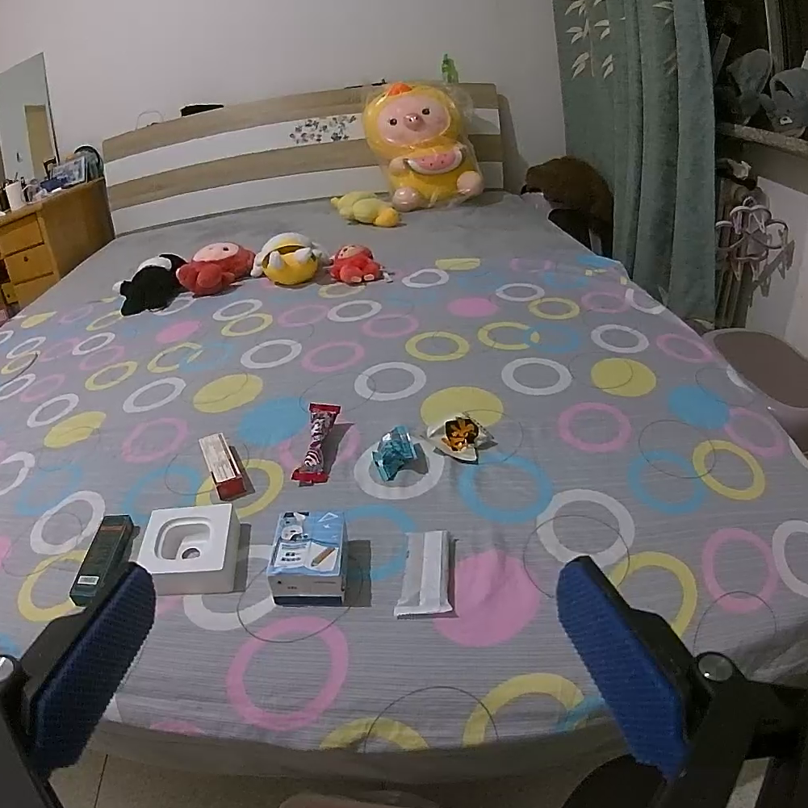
Question: If this photo were turned upside down, would the red candy wrapper @ column 319, row 442 show up to the left or right of the orange wrapper @ column 462, row 434?
Answer: Right.

Question: Is the red candy wrapper @ column 319, row 442 the wrong answer to 'which is more to the right in this image, the red candy wrapper @ column 319, row 442 or the orange wrapper @ column 462, row 434?'
Answer: Yes.

